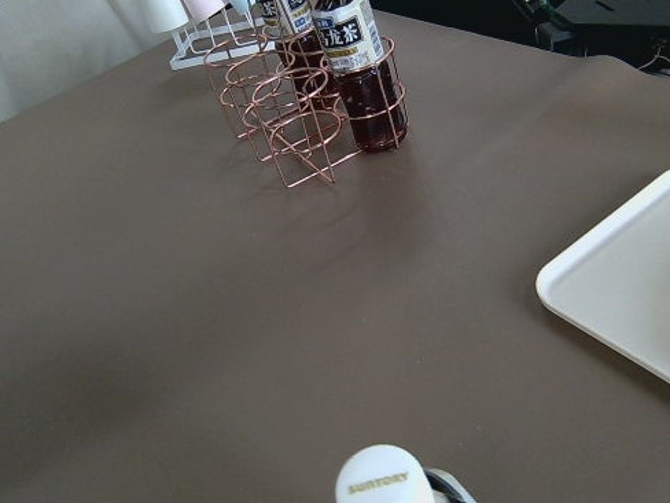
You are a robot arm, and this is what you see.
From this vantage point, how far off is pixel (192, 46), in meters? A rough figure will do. 1.20 m
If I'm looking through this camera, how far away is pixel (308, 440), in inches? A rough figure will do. 19 in
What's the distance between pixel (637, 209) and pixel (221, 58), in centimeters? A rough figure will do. 79 cm
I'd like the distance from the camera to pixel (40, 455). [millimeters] 546 mm
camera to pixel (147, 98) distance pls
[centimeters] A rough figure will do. 109 cm
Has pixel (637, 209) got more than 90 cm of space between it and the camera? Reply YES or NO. NO
